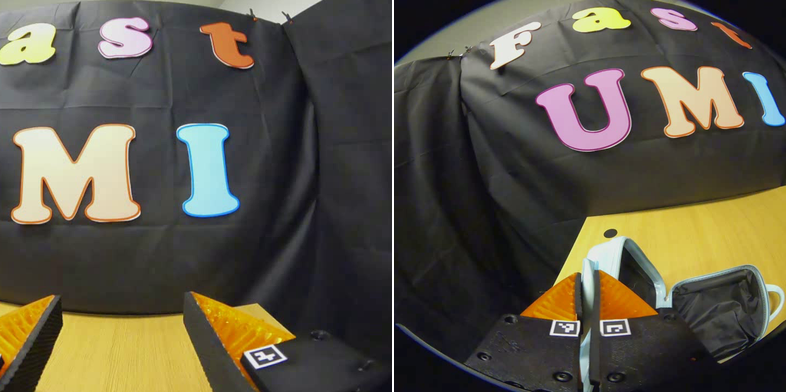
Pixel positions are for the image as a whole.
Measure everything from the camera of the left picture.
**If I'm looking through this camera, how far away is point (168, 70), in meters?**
~0.713 meters

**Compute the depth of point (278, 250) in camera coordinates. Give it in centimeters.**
~83.2 centimeters

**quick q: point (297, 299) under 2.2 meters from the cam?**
yes

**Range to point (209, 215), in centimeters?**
~72.5 centimeters

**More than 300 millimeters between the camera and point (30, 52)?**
yes

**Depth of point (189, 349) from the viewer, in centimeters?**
~49.9 centimeters

